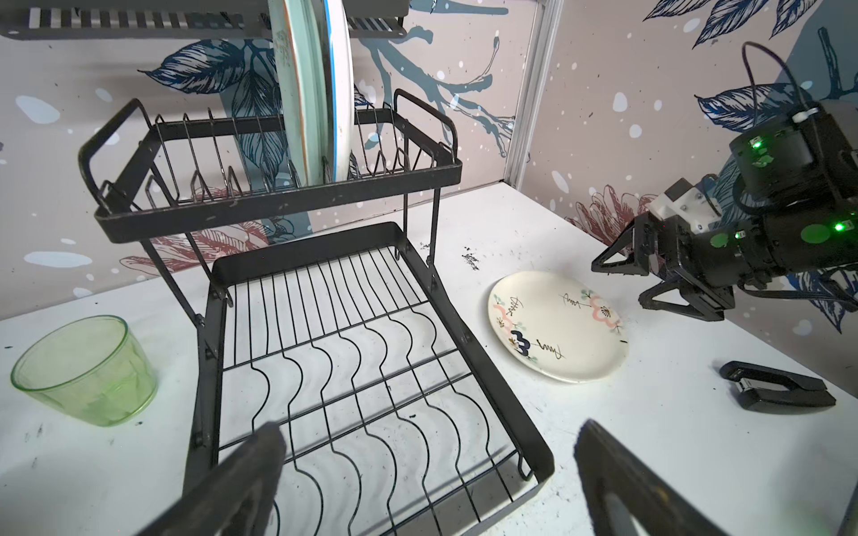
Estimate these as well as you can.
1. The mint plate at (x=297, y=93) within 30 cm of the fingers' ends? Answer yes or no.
yes
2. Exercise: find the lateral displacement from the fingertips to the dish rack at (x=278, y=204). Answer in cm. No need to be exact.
left by 11 cm
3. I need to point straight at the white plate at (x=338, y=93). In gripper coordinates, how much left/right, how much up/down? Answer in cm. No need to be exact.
left by 6 cm, then up by 9 cm
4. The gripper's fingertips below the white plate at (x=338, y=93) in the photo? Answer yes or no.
yes
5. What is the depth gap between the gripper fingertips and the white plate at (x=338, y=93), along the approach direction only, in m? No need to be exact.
about 0.17 m
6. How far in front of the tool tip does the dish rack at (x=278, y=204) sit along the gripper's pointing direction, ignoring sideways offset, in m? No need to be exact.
about 0.16 m
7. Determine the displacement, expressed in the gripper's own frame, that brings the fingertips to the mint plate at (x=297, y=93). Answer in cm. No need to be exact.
left by 8 cm, then up by 9 cm, then forward by 16 cm
